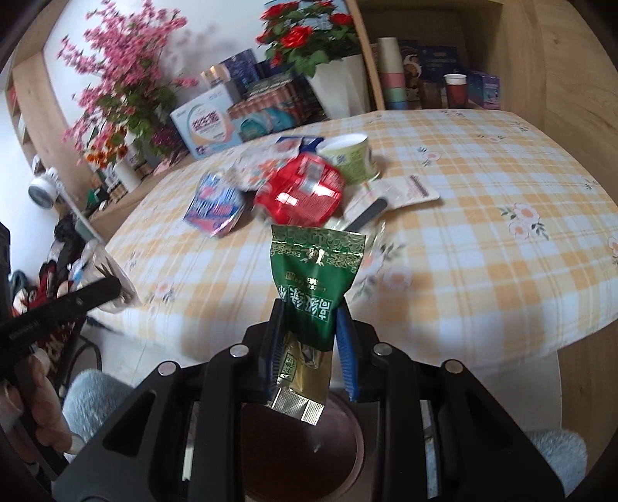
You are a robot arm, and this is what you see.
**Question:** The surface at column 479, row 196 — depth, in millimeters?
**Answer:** 232 mm

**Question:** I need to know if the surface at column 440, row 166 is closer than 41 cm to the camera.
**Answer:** Yes

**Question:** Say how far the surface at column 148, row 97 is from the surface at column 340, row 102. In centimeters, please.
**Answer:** 92.6 cm

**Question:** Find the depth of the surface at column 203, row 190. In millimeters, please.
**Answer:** 357 mm

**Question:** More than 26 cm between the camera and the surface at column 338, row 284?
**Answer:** No

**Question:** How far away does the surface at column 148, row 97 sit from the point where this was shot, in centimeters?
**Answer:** 76.3 cm

